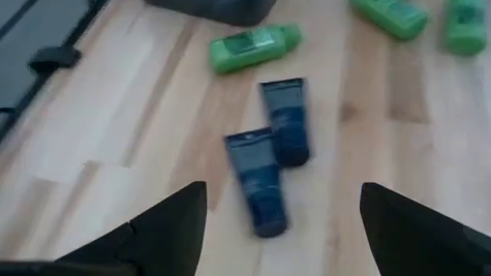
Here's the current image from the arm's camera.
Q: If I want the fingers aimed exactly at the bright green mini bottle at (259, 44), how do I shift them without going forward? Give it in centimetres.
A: left: 0.3, then up: 2.5
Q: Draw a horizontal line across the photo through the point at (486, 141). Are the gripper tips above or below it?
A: below
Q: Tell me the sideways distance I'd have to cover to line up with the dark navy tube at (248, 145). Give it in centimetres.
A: left: 1.4
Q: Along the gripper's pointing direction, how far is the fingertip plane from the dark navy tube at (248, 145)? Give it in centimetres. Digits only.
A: 17.8
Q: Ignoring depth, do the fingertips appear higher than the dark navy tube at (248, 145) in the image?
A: no
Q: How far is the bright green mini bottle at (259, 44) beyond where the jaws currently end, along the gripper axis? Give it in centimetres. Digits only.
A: 26.5
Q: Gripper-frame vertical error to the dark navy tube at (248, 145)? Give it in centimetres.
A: down: 5.3
